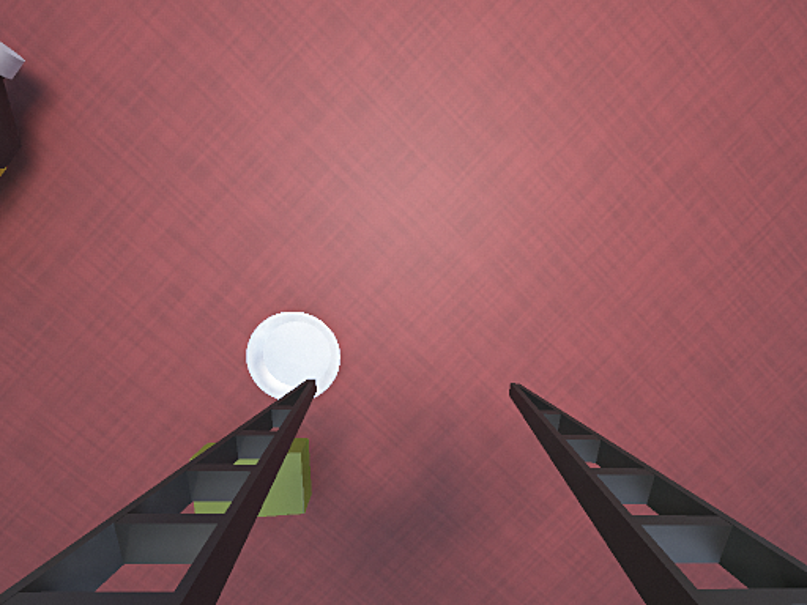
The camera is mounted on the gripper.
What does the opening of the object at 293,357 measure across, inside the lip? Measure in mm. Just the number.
61

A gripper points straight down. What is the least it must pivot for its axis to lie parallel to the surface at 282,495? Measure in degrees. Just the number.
90

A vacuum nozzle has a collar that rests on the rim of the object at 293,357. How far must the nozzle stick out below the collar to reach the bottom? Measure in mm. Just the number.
8

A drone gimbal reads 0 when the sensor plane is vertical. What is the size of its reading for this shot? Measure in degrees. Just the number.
84

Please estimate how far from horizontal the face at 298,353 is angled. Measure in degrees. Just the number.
0

